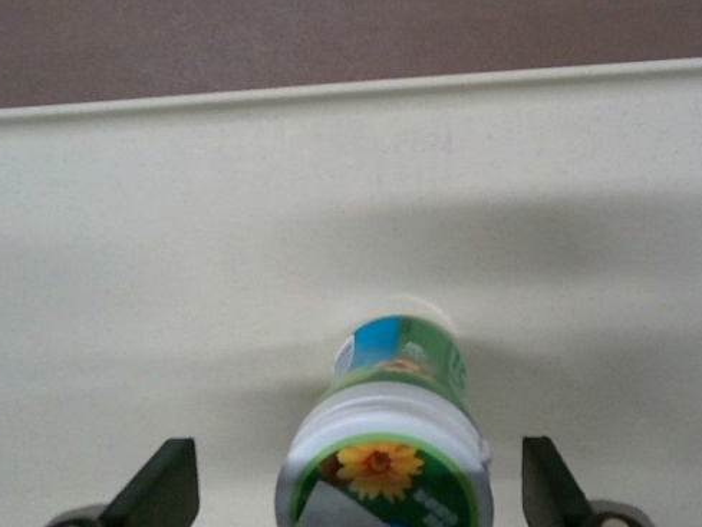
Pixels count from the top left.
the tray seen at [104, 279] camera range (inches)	8.9
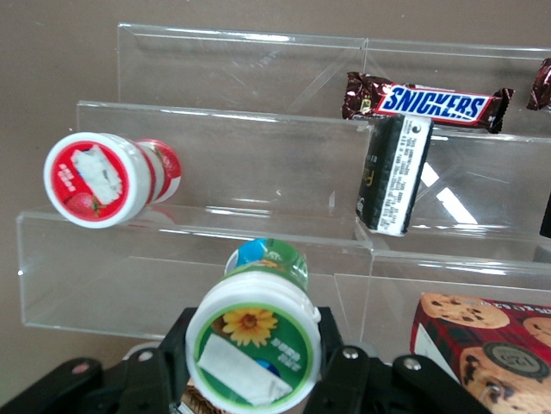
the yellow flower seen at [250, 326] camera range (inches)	4.9
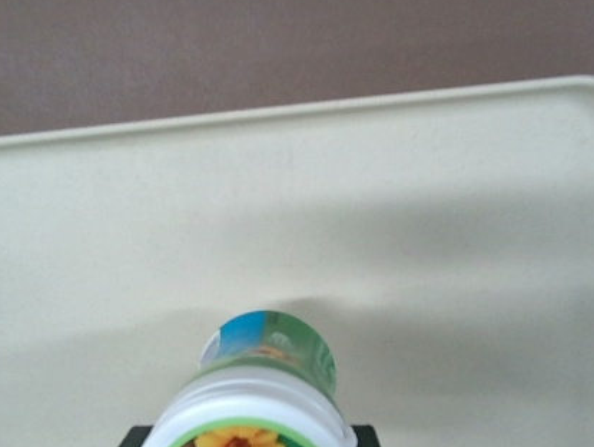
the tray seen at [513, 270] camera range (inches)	9.7
